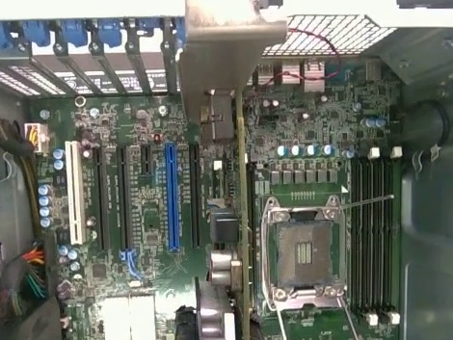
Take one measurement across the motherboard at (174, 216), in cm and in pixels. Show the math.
Actual size ≈ 31.5 cm
Endpoints: (40, 216), (398, 216)
Size in pixels = 398 − 40 = 358 px
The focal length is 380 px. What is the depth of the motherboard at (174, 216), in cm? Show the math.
Distance = focal length × actual size / size in pixels = 380 × 31.5 / 358 = 33.4 cm
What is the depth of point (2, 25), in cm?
19.8
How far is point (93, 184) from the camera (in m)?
0.327
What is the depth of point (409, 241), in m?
0.335
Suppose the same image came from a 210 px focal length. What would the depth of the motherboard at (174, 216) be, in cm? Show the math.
Distance = focal length × actual size / size in pixels = 210 × 31.5 / 358 = 18.5 cm
